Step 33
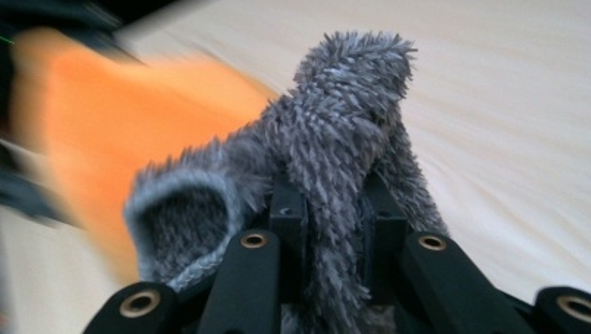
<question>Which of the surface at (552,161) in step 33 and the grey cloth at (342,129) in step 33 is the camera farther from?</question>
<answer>the surface at (552,161) in step 33</answer>
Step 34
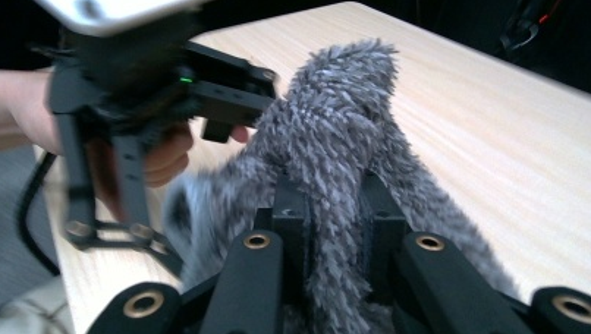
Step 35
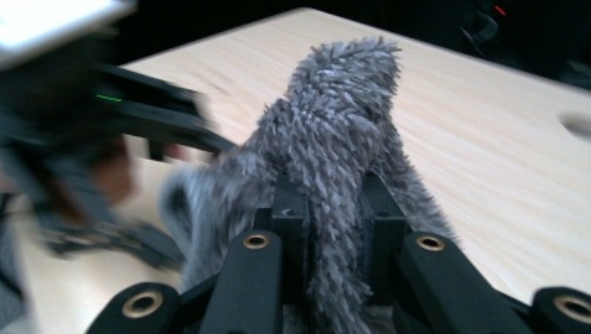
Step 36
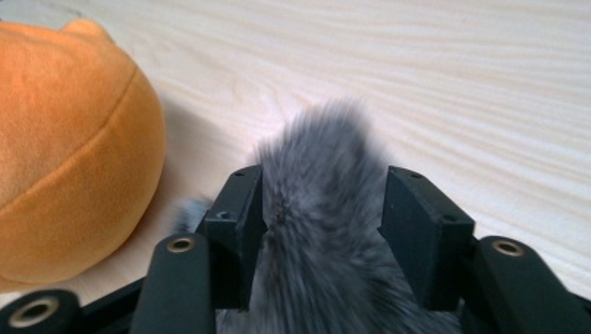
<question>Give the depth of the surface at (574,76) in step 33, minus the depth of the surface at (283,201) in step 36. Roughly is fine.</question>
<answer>8 centimetres</answer>
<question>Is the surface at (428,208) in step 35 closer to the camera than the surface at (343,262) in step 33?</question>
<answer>nope</answer>
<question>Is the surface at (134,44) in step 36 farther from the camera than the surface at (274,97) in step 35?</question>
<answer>nope</answer>
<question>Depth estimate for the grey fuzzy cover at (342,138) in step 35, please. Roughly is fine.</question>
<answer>~8 centimetres</answer>
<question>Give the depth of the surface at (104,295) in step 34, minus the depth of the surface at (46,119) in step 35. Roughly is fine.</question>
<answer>6 centimetres</answer>
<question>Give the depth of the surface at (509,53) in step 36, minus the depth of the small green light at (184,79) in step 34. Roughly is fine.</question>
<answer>5 centimetres</answer>
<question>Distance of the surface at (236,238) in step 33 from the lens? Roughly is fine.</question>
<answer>~7 centimetres</answer>
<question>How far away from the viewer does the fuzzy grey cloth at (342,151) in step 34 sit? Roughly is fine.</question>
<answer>~8 centimetres</answer>
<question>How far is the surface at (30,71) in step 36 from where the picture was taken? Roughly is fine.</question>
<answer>~12 centimetres</answer>
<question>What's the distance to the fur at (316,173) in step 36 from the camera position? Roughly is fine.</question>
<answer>~17 centimetres</answer>
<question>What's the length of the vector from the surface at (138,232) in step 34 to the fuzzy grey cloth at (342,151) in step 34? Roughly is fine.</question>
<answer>~10 centimetres</answer>
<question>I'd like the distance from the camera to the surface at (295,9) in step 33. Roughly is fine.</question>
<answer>~42 centimetres</answer>
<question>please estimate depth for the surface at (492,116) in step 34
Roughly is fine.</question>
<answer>~38 centimetres</answer>
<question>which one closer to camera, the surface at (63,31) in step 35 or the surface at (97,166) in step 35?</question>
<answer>the surface at (63,31) in step 35</answer>
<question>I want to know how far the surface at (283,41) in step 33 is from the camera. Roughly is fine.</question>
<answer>~36 centimetres</answer>
